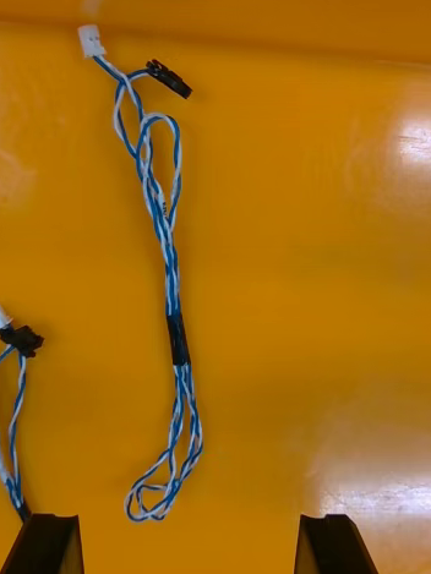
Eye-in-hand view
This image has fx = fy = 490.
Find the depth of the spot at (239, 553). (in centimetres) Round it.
21 centimetres.
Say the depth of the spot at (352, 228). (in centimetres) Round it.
17 centimetres.
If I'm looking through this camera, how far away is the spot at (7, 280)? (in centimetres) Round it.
16 centimetres.
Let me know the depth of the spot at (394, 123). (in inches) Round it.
6 inches.
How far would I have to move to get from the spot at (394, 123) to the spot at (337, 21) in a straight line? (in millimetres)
39 millimetres.
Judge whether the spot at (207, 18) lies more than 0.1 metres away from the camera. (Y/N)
Y.
